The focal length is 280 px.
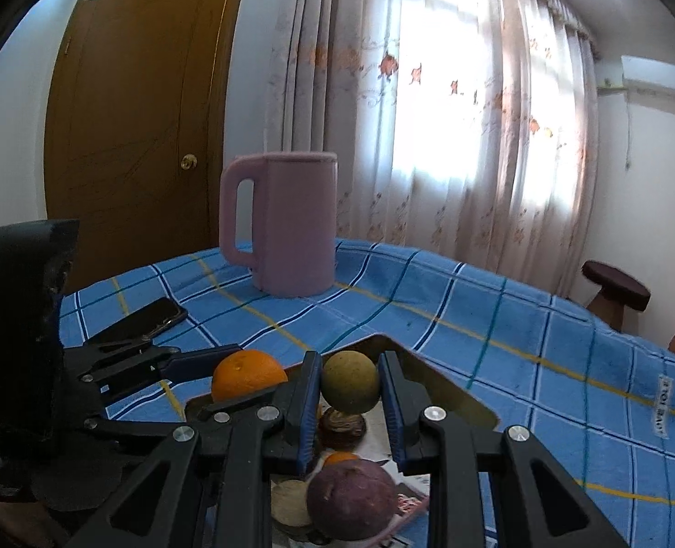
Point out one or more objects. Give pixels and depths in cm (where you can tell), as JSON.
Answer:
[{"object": "purple fruit", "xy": [351, 498], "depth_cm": 10.0}, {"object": "small orange fruit", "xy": [339, 458]}, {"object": "small yellow-green fruit", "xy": [350, 381], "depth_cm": 10.2}]

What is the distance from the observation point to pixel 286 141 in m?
0.875

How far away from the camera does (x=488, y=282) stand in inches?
14.58

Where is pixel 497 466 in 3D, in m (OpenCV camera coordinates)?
(0.046, 0.055, 0.057)

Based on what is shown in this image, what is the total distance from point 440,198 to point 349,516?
1.259 m

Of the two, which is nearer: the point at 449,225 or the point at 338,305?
the point at 338,305

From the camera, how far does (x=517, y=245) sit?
1438mm

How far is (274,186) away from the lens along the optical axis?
14.60 inches

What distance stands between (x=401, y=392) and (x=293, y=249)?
0.338m

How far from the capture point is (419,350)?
0.317 m

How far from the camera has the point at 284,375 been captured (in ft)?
0.501

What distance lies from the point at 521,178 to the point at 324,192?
140.0 centimetres

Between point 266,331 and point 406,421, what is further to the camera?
point 266,331

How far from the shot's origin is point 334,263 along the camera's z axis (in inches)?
18.35

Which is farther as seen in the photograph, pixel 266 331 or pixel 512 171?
pixel 512 171

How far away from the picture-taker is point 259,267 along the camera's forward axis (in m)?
0.422

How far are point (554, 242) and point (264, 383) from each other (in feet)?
7.037

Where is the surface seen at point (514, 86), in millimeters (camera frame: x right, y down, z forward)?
(916, -1005, 1018)
